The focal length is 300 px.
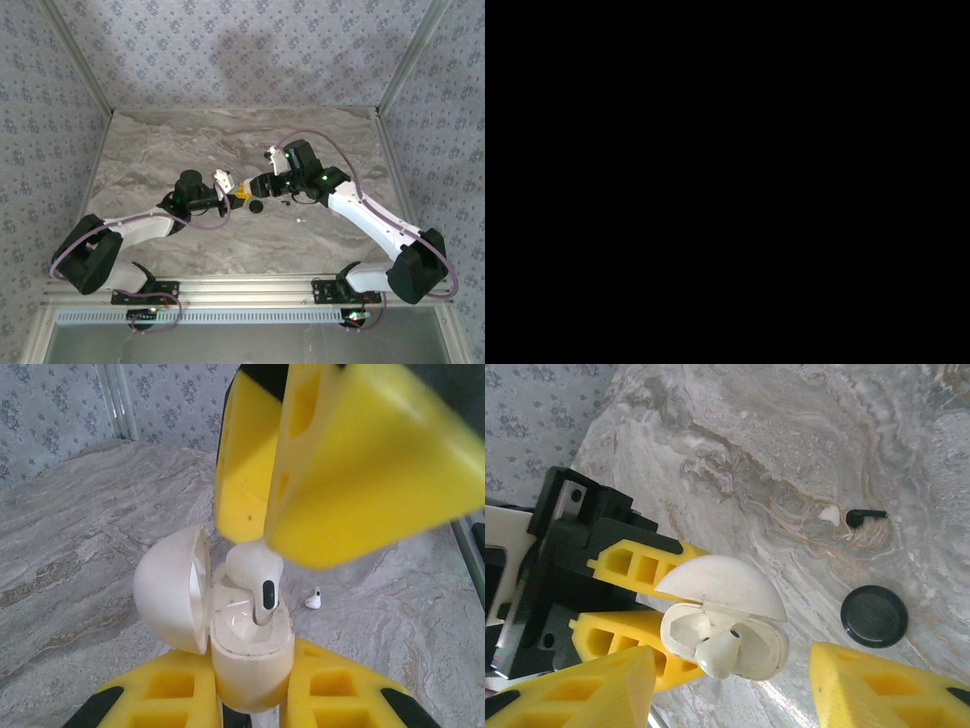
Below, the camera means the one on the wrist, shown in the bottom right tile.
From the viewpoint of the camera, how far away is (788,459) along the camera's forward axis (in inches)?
12.69

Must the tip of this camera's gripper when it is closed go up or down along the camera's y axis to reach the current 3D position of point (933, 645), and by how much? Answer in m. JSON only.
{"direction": "down", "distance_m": 0.039}

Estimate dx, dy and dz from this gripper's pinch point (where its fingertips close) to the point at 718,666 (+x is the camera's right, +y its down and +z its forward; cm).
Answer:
(-0.4, 0.3, 0.1)

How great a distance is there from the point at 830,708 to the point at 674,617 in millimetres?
59

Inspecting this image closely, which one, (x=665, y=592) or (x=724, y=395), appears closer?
(x=665, y=592)

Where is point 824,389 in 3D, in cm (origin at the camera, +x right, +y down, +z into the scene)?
(10.4, -16.9, 31.6)

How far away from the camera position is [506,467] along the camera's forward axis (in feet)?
1.857

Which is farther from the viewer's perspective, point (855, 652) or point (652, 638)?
point (652, 638)

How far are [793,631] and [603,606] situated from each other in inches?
7.33

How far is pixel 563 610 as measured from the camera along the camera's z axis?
0.437 feet

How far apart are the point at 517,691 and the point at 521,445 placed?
65.5 cm

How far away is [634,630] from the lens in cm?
12.1

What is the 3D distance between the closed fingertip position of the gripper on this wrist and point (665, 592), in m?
0.033

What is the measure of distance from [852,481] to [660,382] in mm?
375

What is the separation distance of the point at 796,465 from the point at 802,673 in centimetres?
20.7

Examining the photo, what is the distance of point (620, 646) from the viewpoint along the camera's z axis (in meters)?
0.123

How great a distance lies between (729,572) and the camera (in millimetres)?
103

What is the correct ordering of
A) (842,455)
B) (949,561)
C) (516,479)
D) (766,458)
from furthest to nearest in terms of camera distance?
(516,479)
(766,458)
(842,455)
(949,561)

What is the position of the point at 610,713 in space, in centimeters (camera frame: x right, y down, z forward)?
(-2.5, 3.5, 6.1)

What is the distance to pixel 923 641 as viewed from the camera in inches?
8.81

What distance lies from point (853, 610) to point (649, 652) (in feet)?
0.648

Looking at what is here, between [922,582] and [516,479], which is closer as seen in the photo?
[922,582]

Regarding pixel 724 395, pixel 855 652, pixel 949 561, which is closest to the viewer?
pixel 855 652

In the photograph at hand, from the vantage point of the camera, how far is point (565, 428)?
0.604m

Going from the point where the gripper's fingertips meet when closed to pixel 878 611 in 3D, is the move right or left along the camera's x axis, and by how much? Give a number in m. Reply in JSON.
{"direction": "right", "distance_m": 0.115}

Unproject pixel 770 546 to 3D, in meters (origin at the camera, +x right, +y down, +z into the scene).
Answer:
(0.044, 0.001, 0.312)

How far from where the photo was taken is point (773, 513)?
31.9cm
